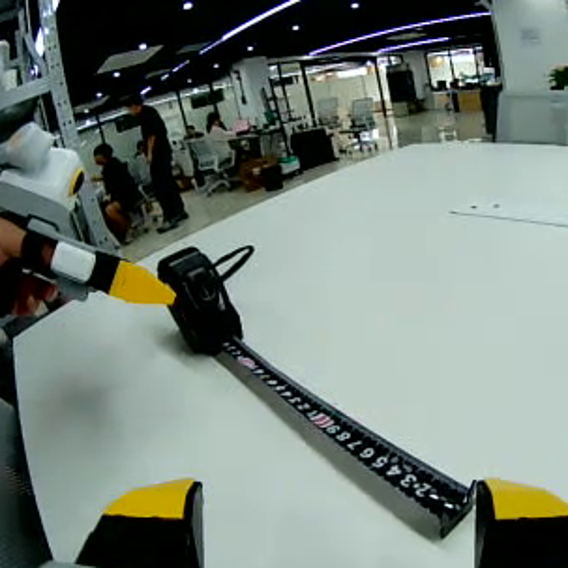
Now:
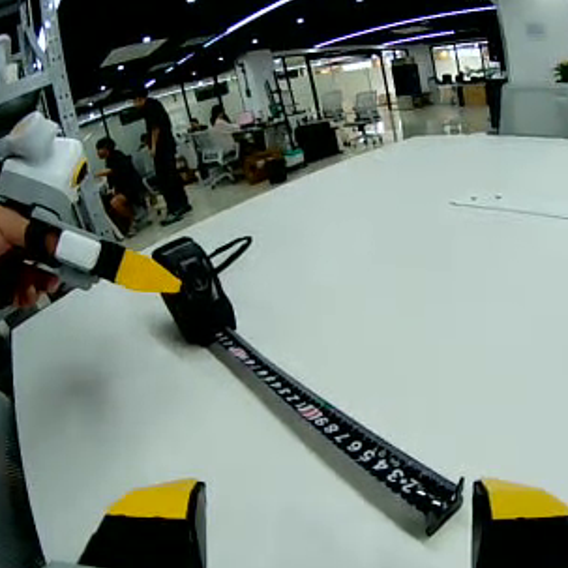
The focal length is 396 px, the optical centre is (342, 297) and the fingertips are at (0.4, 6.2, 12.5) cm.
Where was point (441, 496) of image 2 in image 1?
[453, 499]
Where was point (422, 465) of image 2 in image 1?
[434, 470]
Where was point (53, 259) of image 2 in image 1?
[49, 270]
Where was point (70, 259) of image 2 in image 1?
[65, 271]
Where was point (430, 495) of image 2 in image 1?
[442, 499]
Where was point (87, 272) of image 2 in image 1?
[82, 284]
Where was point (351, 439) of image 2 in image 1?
[363, 446]
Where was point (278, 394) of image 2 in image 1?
[289, 403]
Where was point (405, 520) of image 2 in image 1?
[418, 522]
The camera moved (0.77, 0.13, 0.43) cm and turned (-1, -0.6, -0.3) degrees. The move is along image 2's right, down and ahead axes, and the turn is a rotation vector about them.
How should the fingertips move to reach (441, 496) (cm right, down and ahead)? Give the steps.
Match in image 1: (453, 499)
Lens distortion: too large to triangulate
Estimated depth ≈ 15.6 cm
Right of the camera ≈ 4.4 cm
Down from the camera ≈ 8.8 cm
Offset = (right, down, depth) - fingertips = (4.4, 8.8, 15.6) - (0.4, 6.2, 12.5) = (4.0, 2.6, 3.1) cm
Between the fingers? no
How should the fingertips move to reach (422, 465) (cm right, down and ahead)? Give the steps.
Match in image 1: (434, 470)
Lens distortion: too large to triangulate
Estimated depth ≈ 17.3 cm
Right of the camera ≈ 3.8 cm
Down from the camera ≈ 8.0 cm
Offset = (right, down, depth) - fingertips = (3.8, 8.0, 17.3) - (0.4, 6.2, 12.5) = (3.4, 1.8, 4.8) cm
Between the fingers? no
